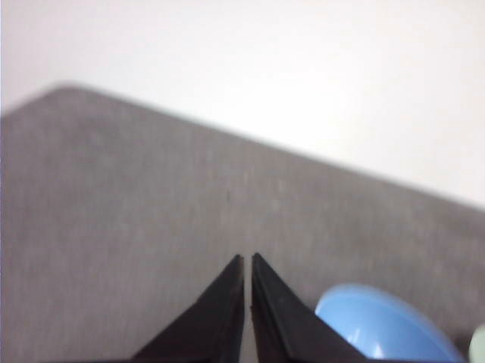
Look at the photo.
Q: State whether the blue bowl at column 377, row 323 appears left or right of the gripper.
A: right
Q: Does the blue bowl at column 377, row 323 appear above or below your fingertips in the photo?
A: below
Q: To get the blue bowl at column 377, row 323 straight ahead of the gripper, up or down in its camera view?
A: down
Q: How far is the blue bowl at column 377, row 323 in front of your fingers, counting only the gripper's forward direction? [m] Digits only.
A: 0.155
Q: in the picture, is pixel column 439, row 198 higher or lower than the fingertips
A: higher
